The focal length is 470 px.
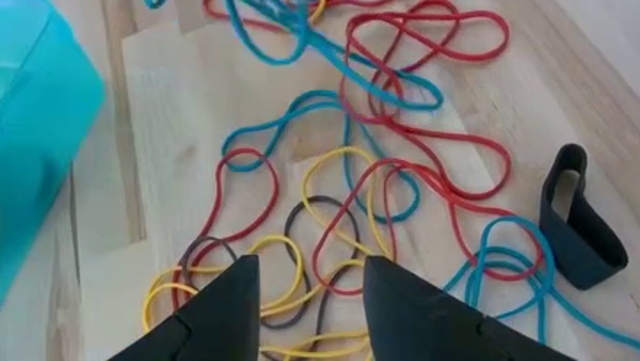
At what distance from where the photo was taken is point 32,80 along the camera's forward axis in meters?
0.236

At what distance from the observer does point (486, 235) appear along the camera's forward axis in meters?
0.218

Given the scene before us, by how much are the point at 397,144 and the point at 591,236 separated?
9.3cm

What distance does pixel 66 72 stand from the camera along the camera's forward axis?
258 mm

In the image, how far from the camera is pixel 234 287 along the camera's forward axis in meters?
0.084

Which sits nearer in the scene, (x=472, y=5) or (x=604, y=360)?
(x=604, y=360)

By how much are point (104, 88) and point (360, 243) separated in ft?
0.655

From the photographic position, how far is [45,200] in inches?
10.42

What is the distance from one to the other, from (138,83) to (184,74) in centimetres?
3.2

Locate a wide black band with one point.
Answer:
(576, 219)

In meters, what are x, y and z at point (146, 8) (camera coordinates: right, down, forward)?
(-0.124, -0.123, 0.326)

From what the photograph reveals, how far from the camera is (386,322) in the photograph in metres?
0.091

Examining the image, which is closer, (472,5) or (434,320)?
(434,320)

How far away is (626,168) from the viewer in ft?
0.728

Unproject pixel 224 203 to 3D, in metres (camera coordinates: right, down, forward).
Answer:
(-0.051, 0.012, 0.249)

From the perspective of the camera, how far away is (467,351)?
0.214 feet

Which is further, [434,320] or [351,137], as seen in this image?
[351,137]

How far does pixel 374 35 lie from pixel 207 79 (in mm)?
103
